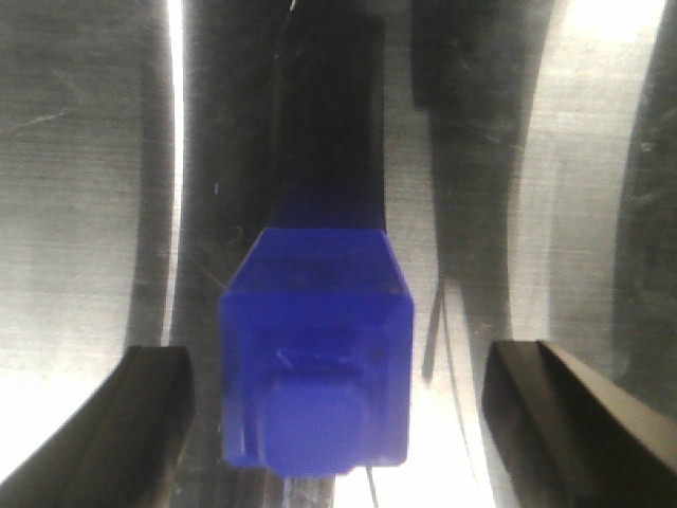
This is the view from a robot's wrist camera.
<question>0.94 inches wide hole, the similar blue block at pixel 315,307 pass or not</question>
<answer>no</answer>
